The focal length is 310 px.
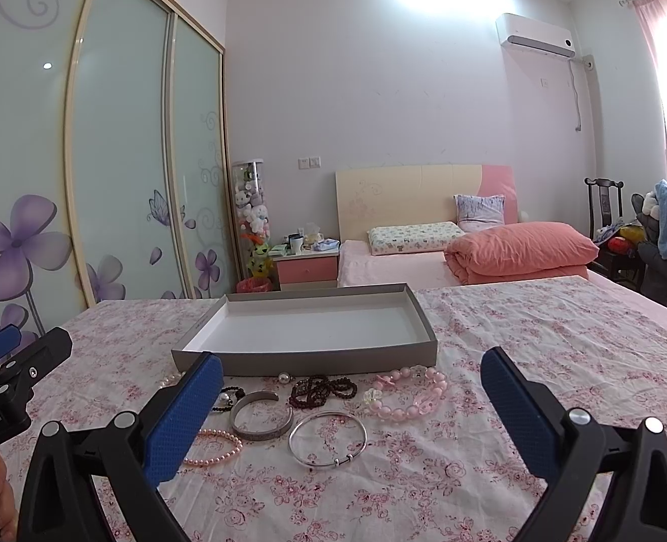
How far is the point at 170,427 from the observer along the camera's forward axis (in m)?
0.069

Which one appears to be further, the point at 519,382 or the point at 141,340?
the point at 141,340

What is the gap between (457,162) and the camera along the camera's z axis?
226.4 cm

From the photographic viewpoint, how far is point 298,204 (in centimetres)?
243.6

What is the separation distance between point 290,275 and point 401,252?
2.612ft

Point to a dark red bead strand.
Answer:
(323, 389)

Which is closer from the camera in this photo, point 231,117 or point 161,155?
point 161,155

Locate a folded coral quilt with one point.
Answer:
(522, 248)

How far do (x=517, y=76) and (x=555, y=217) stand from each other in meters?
1.347

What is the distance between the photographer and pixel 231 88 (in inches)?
86.11

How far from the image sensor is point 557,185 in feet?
7.323

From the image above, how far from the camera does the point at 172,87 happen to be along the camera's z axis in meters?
1.425

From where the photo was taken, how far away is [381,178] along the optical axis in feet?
7.482

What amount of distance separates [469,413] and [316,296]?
1.101ft

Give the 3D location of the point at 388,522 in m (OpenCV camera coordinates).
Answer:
(0.034, 0.170, 0.157)

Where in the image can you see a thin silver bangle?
[328,437]

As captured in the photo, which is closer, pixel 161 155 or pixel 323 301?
pixel 323 301

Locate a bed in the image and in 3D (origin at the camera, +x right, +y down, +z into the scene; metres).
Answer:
[404, 263], at (0.404, -0.040, 1.755)

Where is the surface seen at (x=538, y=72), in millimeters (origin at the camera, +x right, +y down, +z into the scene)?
(1851, -1820, 1945)

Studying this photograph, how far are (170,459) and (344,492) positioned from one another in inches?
6.88

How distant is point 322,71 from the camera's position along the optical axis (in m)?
2.124

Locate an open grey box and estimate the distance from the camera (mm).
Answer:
[303,364], 336 mm

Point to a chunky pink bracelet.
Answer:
(411,395)
